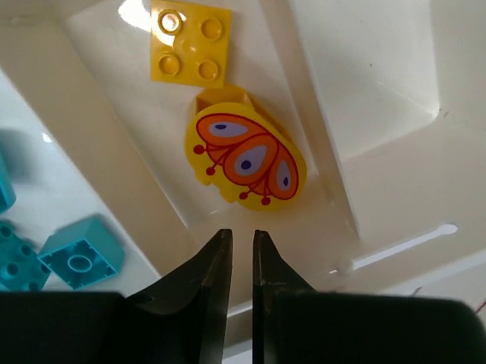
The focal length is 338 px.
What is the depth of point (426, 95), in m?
0.18
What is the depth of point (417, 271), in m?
0.13
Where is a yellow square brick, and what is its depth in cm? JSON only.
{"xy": [191, 49], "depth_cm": 14.6}
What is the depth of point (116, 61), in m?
0.16
